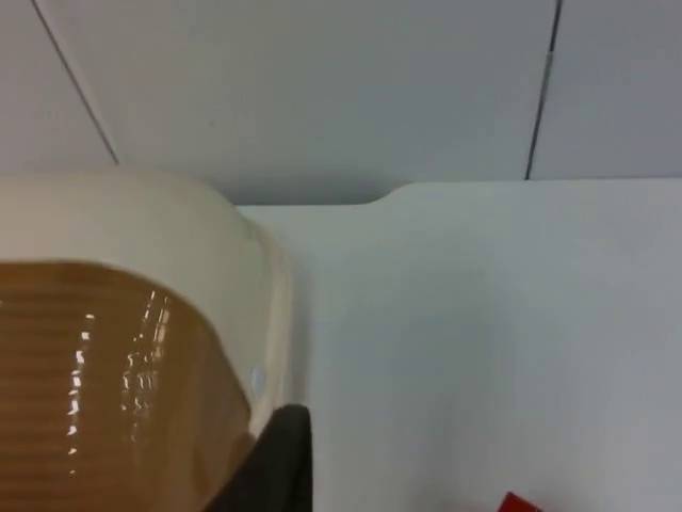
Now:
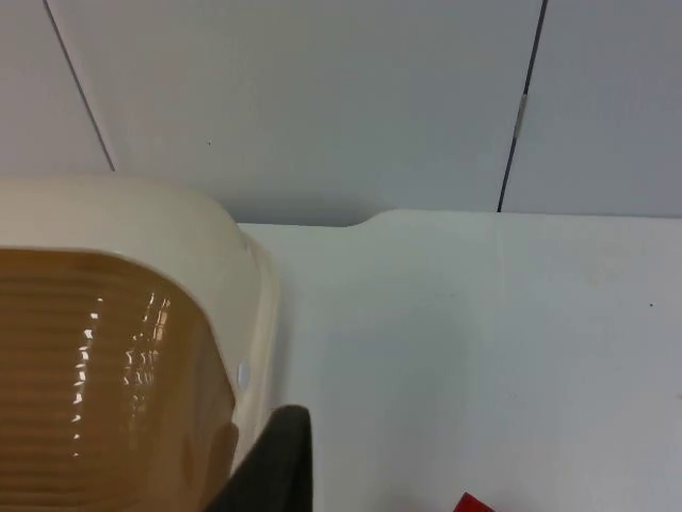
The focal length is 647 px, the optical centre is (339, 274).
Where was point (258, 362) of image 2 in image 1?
[272, 367]
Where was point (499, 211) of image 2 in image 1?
[528, 179]
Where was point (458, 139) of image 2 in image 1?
[480, 103]
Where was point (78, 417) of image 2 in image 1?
[73, 447]
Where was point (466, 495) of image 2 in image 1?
[510, 495]
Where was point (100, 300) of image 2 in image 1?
[89, 316]
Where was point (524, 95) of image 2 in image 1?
[550, 53]
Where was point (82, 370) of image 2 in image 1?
[74, 395]
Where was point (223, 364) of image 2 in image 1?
[232, 374]
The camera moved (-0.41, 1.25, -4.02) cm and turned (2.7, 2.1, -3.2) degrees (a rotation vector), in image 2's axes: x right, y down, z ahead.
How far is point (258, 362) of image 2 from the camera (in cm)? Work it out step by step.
In image 1: (272, 367)
Lens distortion: small
Corrected for the turn = (272, 367) rotated by (-2.7, -2.1, 3.2) degrees = (241, 394)
Parallax in y = 394 - 362 = 32 px
Pixels from centre = 394 - 274 = 120 px
Depth = (focal length · move down - pixels from centre · move ahead) / parallax = (647 · 1.25 - 120 · (-4.02)) / 32 = (808.75 - (-482.4)) / 32 = 1291.15 / 32 = 40.3 cm
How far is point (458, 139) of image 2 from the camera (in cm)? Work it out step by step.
In image 1: (480, 103)
Lens distortion: small
Corrected for the turn = (480, 103) rotated by (-2.7, -2.1, 3.2) degrees = (462, 144)
Parallax in y = 144 - 139 = 5 px, too small to triangulate
Depth by eye ≈ 61.2 cm
